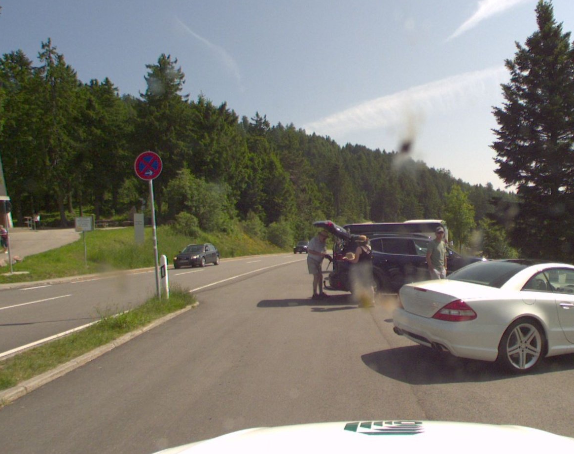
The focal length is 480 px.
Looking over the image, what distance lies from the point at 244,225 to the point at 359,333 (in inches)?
2372

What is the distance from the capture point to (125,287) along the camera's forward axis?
17.2m

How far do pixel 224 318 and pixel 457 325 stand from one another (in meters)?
5.43

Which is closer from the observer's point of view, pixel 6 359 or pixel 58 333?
pixel 6 359

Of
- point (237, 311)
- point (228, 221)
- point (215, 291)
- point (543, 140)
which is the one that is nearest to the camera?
point (237, 311)

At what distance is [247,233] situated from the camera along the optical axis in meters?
67.4

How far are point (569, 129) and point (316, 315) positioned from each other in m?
14.5

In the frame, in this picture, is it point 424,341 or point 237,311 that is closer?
point 424,341

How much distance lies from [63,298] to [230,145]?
49959 mm

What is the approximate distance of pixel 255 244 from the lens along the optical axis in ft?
210

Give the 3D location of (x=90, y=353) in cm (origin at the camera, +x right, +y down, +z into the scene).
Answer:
(-246, 164, 680)

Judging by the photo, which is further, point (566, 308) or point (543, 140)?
point (543, 140)

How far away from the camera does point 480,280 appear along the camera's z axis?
5573mm

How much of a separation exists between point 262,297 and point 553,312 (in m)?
8.19

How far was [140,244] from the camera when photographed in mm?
40339

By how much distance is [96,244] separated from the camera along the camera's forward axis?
36.7 m

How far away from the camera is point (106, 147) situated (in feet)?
225

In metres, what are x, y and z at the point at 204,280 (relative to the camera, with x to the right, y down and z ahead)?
(-2.93, 2.03, 19.13)

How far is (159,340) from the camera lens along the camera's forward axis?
7.87m

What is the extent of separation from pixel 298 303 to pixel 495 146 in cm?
1407

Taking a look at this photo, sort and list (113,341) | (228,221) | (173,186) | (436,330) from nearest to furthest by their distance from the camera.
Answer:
(436,330)
(113,341)
(173,186)
(228,221)

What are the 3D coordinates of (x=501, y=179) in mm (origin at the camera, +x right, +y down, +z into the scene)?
(10050, -2183, 20867)

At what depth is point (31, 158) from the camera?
62.8 m
